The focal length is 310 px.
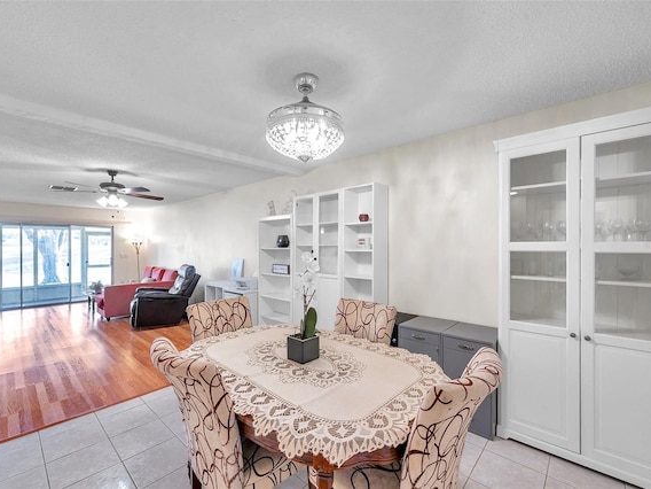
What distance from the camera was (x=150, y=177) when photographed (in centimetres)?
462

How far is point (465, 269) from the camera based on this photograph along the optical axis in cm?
287

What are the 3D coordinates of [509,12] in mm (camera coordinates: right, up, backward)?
(832, 1052, -1443)

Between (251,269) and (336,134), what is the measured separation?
3.73 meters

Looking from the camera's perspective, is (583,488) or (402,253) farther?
(402,253)

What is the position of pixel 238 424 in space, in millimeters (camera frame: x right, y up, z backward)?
(-379, -781, -1358)

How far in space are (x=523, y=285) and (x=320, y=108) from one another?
1.95 m

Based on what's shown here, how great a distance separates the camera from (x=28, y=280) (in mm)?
7048

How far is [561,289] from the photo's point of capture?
2256 mm

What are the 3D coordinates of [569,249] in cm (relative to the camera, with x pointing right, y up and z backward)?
(161, -3, -211)

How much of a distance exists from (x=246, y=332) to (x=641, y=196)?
277 cm

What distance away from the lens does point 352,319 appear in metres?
2.48

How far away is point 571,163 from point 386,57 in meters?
1.41

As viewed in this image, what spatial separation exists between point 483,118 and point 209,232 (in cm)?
520

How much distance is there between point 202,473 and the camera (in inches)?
54.6

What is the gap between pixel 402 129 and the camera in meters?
2.86

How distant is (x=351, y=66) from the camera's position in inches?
72.7

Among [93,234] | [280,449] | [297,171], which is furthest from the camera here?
[93,234]

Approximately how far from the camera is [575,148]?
2082mm

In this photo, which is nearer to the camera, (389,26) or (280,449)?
(280,449)

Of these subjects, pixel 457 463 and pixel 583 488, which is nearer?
pixel 457 463

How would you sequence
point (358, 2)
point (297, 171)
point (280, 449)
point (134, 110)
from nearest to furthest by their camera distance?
point (280, 449) → point (358, 2) → point (134, 110) → point (297, 171)

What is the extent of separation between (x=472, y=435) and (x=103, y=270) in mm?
9033
